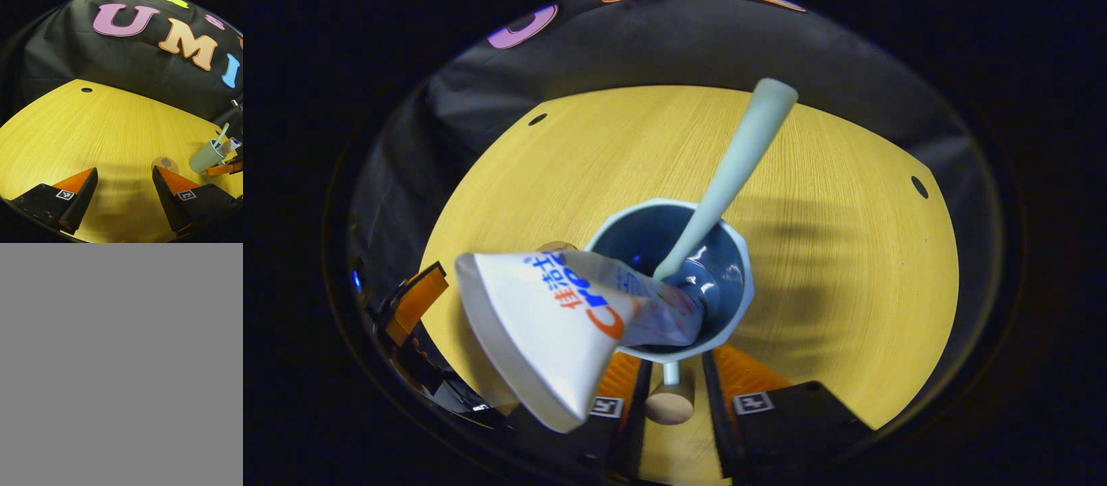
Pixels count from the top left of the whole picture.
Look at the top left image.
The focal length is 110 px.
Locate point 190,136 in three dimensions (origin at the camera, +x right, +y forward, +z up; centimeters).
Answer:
(29.7, 39.2, -7.0)

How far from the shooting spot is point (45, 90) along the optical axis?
531mm

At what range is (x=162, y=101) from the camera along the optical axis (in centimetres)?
58.6

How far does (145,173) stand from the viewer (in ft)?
0.699

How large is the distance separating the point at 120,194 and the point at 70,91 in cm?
46.3

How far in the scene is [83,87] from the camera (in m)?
0.488

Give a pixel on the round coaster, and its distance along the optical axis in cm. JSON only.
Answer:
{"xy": [165, 164], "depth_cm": 24.7}

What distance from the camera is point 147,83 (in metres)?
0.528

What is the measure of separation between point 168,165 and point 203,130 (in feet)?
1.316

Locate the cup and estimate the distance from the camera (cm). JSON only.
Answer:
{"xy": [206, 157], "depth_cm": 20.7}

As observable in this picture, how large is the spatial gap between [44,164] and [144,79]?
567 mm

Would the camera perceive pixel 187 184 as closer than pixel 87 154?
Yes

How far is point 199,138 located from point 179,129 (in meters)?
0.120

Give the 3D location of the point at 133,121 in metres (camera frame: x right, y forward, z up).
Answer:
(0.039, 0.365, -0.001)

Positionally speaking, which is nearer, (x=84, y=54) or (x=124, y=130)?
(x=124, y=130)

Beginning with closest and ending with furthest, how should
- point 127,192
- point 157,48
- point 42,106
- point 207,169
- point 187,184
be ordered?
1. point 187,184
2. point 127,192
3. point 207,169
4. point 42,106
5. point 157,48

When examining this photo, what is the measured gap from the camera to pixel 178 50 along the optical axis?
372 mm

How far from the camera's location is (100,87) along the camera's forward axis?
0.538m

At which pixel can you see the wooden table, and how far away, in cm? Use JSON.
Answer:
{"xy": [99, 134], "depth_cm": 27.7}

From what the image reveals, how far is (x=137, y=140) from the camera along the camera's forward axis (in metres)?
0.298
